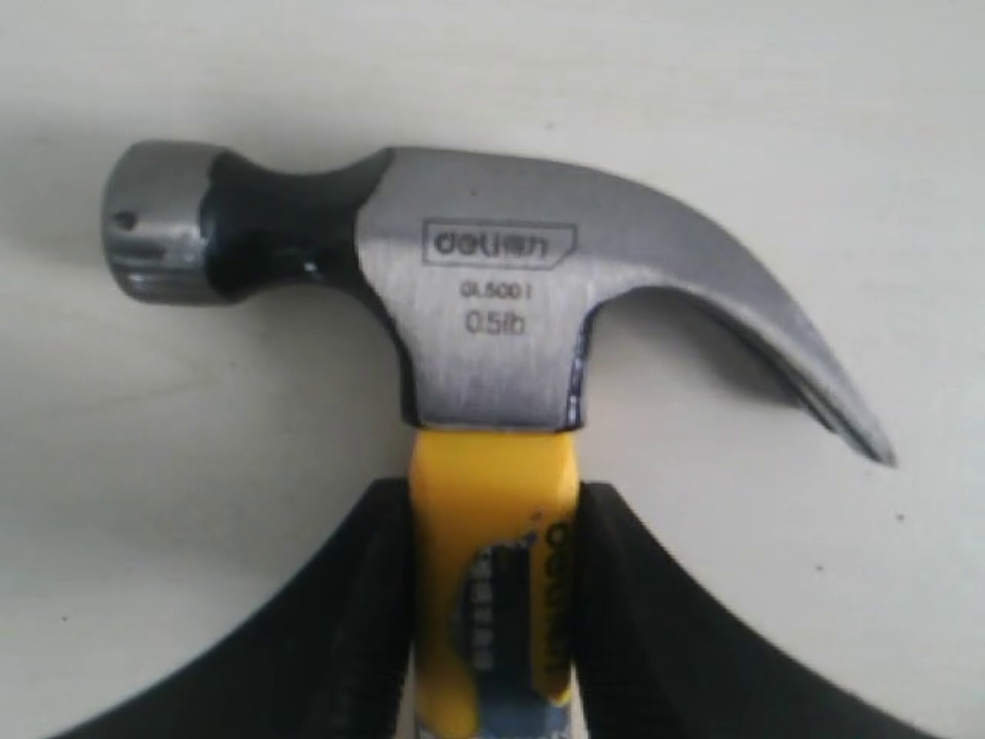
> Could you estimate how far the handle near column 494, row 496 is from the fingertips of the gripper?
approx. 3.0 cm
